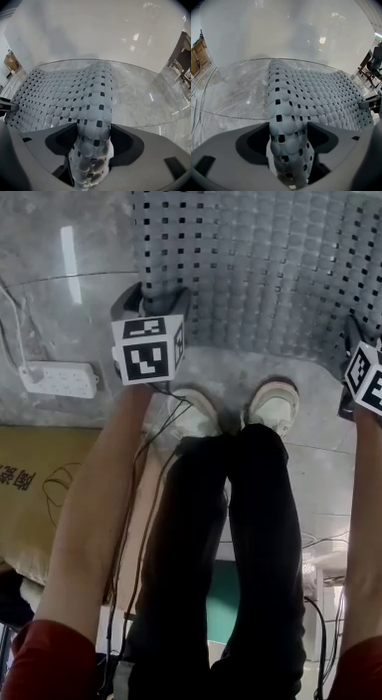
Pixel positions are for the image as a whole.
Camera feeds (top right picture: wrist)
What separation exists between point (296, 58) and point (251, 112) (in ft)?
1.213

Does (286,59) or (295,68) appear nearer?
(295,68)

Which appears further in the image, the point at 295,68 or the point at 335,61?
the point at 335,61

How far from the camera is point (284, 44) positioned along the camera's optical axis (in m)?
0.244

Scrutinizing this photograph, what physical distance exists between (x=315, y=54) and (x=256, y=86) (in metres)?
0.382

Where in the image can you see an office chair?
(377, 60)

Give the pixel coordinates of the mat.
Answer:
(286, 112)

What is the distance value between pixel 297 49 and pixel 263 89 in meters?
0.298

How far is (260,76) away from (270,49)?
0.632 feet

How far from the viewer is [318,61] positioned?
328mm

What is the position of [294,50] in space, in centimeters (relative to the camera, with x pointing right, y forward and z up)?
(4.2, 27.7, 26.2)

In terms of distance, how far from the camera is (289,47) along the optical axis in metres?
0.259

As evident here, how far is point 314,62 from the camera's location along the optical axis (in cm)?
33.3

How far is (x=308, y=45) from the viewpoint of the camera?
0.244 meters

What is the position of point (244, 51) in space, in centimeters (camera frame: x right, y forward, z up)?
(-25.5, 24.1, 26.4)

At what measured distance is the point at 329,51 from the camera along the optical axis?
0.256m

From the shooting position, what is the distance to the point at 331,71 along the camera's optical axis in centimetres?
30.9

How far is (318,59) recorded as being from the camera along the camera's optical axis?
314 millimetres

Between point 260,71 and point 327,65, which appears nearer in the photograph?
point 260,71
